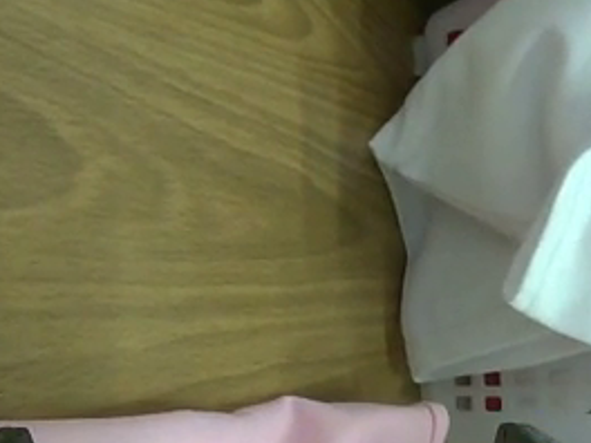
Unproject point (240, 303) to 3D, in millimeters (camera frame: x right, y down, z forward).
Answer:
(-16, 23, 252)

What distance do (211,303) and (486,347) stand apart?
134 mm

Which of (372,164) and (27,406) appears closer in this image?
(27,406)

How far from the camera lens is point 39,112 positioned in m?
0.188

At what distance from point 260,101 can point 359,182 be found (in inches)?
2.92

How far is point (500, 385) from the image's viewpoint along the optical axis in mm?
352

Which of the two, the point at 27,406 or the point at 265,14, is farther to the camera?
the point at 265,14

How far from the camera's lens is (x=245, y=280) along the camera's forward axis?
255mm

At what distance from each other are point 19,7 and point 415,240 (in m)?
0.212

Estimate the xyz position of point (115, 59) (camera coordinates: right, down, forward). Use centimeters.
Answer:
(-4.3, -3.8, 21.3)

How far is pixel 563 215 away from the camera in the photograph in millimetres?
278

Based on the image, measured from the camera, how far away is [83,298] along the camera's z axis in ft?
0.633

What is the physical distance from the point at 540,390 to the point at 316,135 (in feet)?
0.441

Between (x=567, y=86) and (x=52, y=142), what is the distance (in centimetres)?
18.6

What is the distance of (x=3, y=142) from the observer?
0.582 ft

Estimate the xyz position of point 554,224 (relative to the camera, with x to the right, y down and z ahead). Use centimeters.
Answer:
(8.0, 0.1, 27.7)

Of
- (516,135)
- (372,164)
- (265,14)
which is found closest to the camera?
(265,14)

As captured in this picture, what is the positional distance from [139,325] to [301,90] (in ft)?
0.395

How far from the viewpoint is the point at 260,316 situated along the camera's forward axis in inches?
10.25

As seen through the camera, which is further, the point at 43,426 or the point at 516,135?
the point at 516,135

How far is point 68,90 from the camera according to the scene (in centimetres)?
19.7

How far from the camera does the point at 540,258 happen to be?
27.7 cm

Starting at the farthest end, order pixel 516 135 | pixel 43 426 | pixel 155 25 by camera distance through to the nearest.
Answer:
pixel 516 135, pixel 155 25, pixel 43 426
